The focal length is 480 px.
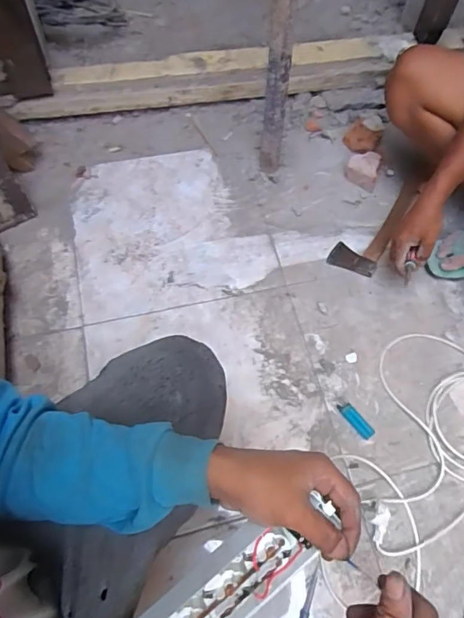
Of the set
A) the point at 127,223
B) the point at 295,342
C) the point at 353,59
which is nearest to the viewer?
the point at 295,342

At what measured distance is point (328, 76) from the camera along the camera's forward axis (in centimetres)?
117.1

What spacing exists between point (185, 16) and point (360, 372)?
3.713ft

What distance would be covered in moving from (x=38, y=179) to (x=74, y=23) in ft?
1.516

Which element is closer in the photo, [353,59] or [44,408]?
[44,408]

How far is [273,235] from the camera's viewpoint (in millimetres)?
1004

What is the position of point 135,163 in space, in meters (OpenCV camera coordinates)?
(-0.213, -0.328, 1.103)

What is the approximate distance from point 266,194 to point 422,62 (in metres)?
0.390

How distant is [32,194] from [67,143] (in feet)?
0.555

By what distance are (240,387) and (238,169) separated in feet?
1.664

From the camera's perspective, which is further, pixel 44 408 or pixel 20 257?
pixel 20 257

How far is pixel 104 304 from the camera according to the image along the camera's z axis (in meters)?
0.938

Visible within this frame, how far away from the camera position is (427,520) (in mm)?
756

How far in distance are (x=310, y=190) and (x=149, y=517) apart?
0.822 meters

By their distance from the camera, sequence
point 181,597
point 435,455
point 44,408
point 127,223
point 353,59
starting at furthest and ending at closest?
1. point 353,59
2. point 127,223
3. point 435,455
4. point 44,408
5. point 181,597

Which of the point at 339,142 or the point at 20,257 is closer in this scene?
the point at 20,257

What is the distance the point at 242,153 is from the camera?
1.106 m

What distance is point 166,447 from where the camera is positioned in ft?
1.308

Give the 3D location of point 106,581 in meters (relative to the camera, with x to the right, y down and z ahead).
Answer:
(-0.112, 0.248, 0.439)

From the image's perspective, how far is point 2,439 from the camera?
1.348 ft

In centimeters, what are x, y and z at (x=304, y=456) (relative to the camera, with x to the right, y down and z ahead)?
(6.2, 12.4, 39.3)

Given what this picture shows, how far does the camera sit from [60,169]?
1.090 m

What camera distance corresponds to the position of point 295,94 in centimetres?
117.5
